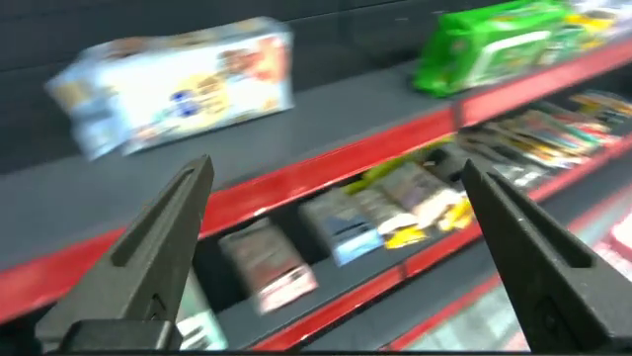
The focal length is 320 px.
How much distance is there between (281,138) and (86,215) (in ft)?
0.74

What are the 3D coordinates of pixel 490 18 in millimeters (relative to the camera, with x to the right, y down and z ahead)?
(234, -219, 422)

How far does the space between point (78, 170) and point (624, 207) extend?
201.9 centimetres

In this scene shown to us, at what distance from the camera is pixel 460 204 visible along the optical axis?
79.7 cm

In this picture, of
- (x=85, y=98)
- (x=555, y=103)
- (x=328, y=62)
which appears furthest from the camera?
(x=555, y=103)

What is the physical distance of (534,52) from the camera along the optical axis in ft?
1.55

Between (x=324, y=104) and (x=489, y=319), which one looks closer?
(x=324, y=104)

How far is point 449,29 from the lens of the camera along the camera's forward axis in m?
0.42

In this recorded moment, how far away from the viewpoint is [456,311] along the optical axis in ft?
3.81

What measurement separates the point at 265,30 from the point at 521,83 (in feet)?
1.35

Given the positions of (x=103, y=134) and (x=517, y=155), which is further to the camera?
(x=517, y=155)

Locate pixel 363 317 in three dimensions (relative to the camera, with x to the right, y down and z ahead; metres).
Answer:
(0.165, 0.426, 1.036)

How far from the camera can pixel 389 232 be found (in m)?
0.78

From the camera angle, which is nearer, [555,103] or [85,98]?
[85,98]

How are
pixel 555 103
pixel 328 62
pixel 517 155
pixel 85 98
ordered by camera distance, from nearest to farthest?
pixel 85 98 → pixel 328 62 → pixel 517 155 → pixel 555 103

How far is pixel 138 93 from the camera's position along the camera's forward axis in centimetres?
35.9

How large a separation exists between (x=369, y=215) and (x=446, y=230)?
7.86 inches

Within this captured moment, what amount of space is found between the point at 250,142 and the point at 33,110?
36.3cm

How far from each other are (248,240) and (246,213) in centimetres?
41.1

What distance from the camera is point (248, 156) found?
0.39 m

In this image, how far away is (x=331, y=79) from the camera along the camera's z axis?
532mm

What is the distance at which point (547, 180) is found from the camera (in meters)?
0.93

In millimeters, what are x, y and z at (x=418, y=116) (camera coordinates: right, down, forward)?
(144, -93, 440)
